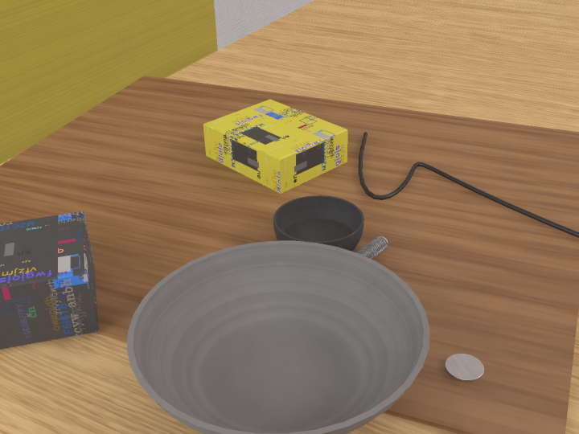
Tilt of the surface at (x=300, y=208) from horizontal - 81°
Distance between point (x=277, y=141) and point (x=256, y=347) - 20.7cm
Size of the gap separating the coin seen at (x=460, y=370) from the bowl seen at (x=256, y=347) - 2.8cm
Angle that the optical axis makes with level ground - 31°
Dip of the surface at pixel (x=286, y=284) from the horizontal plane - 46°
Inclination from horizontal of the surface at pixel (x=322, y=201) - 87°
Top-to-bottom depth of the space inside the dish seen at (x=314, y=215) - 1.6cm
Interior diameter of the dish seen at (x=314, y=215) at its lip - 5.7cm
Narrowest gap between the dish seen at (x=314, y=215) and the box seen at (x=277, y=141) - 4.0cm
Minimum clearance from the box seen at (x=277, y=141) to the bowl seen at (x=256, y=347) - 11.9cm
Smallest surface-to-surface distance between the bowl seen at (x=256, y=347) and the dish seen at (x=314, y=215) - 3.1cm
